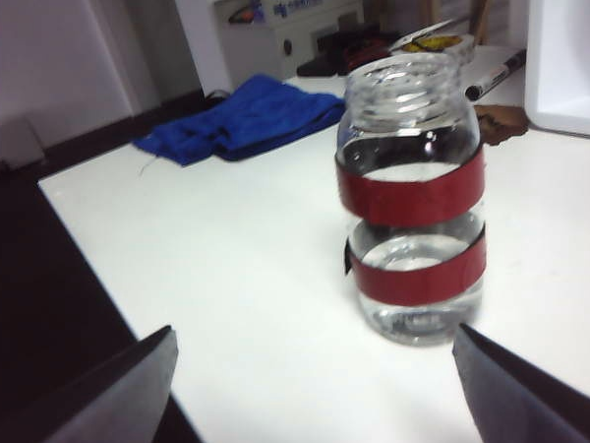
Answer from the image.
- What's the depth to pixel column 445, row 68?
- 0.171 m
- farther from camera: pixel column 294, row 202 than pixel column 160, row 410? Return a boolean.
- true
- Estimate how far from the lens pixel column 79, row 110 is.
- 3.852 m
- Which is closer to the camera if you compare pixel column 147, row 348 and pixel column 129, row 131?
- pixel column 147, row 348
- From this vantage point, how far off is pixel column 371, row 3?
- 1.765 m
